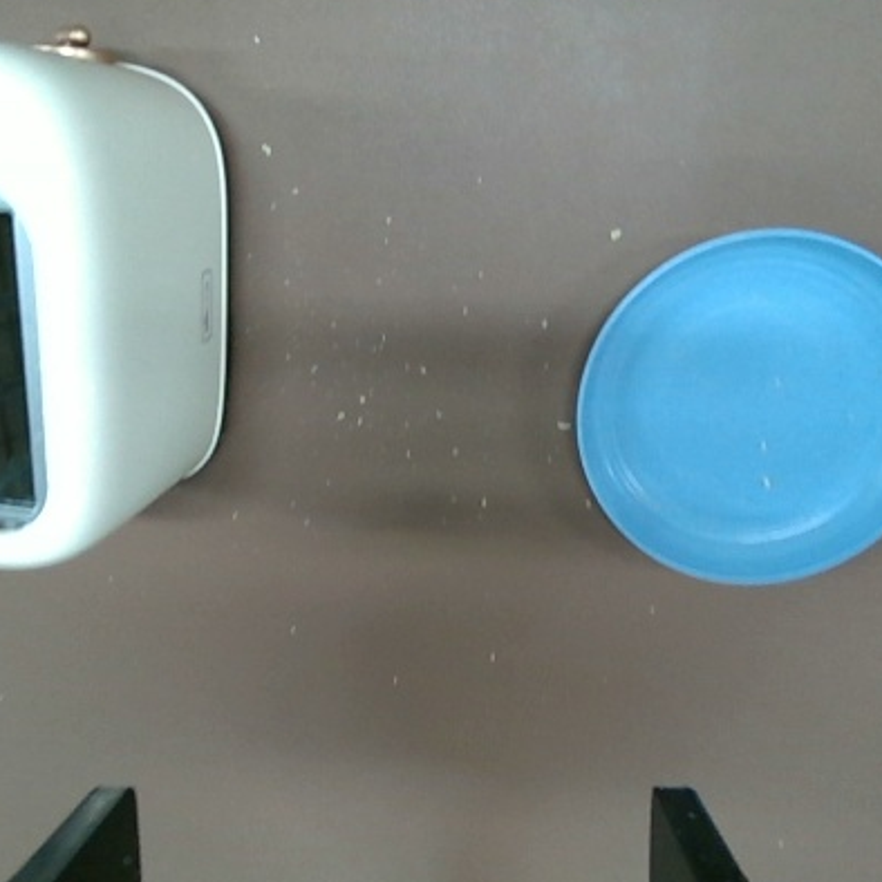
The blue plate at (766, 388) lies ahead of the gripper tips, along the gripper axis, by 32.8 centimeters.
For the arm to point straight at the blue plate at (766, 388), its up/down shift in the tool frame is 8.3 centimeters up.
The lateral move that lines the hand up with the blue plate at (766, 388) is 18.4 centimeters to the right.
